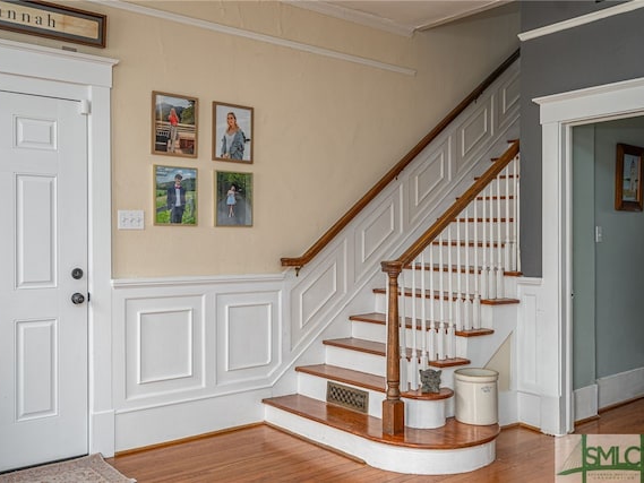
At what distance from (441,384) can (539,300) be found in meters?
0.95

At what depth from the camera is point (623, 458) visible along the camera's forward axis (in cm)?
359

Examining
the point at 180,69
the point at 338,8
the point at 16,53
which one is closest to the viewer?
the point at 16,53

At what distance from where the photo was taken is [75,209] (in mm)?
3668

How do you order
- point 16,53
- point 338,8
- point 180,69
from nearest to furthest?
1. point 16,53
2. point 180,69
3. point 338,8

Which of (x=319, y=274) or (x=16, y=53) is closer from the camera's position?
(x=16, y=53)

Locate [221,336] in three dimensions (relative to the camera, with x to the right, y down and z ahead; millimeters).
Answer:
(-659, 621, 4242)

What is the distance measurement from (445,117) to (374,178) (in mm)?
992

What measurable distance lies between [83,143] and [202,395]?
1.71 meters

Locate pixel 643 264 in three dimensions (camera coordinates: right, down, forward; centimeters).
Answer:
(259, 18, 530)

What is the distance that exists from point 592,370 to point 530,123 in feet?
5.94

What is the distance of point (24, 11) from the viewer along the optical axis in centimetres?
344

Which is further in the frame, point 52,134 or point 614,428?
point 614,428

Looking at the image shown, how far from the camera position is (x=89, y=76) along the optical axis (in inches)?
145

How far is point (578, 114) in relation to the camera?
4.15m

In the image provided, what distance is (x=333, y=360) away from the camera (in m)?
4.65

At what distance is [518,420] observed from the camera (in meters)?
4.46

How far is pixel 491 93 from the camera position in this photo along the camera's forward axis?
586cm

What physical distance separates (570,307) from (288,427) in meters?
2.04

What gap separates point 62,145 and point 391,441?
8.03 ft

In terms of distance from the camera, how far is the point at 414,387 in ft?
12.6

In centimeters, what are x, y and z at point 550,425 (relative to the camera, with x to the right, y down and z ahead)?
(149, 120, 427)

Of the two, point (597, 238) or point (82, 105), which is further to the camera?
point (597, 238)
